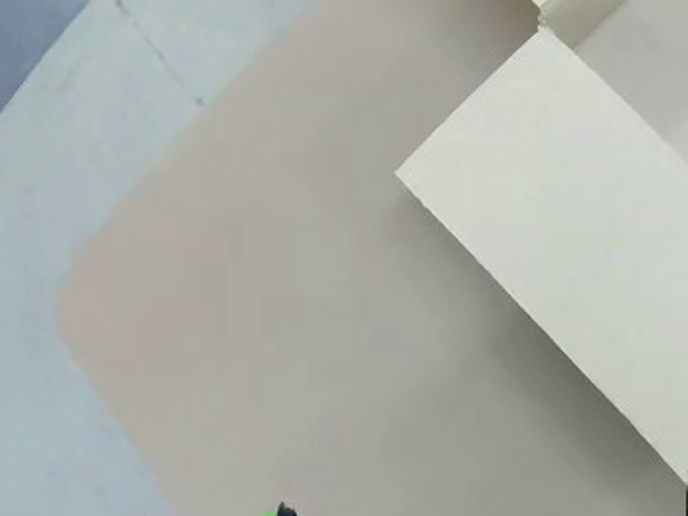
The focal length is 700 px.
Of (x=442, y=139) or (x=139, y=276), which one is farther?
(x=139, y=276)

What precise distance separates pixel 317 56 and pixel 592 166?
262 millimetres

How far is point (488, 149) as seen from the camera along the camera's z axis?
0.403m

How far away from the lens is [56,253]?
5.753ft

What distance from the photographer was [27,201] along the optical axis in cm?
179.4

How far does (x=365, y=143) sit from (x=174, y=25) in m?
1.293

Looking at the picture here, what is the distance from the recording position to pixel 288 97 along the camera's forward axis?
0.561 metres

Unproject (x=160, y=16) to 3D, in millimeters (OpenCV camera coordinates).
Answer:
(-474, -609, 1665)

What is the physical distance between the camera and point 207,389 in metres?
0.582

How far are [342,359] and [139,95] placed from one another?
1336 millimetres

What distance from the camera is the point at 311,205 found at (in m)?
0.552

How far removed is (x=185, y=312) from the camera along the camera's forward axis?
589 millimetres

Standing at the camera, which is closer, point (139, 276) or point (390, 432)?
point (390, 432)

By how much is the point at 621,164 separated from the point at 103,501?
1692mm

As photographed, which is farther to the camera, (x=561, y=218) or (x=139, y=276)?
(x=139, y=276)

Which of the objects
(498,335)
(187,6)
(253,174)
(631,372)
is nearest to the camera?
(631,372)

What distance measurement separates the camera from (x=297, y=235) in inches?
21.88

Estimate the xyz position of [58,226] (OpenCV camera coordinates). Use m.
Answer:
(-0.758, -0.091, 1.752)

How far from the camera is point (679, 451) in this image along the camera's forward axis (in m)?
0.359

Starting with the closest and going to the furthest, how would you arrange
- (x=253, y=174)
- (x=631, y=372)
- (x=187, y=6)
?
(x=631, y=372) < (x=253, y=174) < (x=187, y=6)

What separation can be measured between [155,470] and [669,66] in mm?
547

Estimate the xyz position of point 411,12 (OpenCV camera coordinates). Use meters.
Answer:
(0.049, -0.195, 0.529)

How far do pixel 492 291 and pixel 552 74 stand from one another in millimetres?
175
